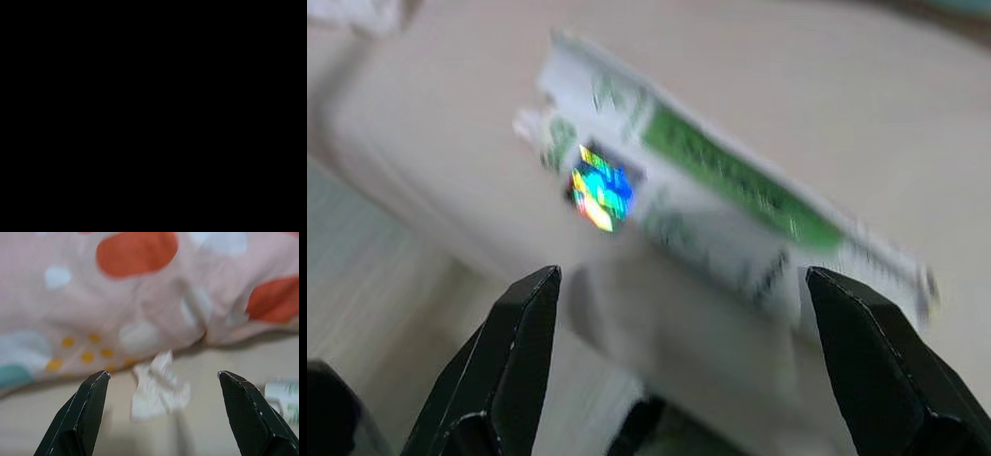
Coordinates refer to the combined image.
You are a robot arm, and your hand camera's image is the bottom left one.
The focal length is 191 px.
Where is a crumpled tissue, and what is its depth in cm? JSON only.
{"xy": [158, 388], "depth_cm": 22.2}
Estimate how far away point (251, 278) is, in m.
0.188
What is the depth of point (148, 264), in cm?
17.9
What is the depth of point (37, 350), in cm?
18.8
